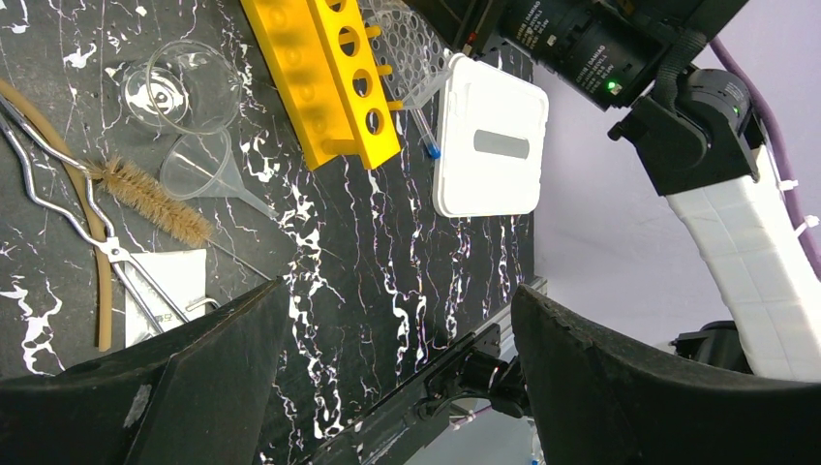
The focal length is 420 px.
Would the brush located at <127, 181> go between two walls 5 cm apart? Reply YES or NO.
YES
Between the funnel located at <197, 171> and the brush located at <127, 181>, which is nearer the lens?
The brush
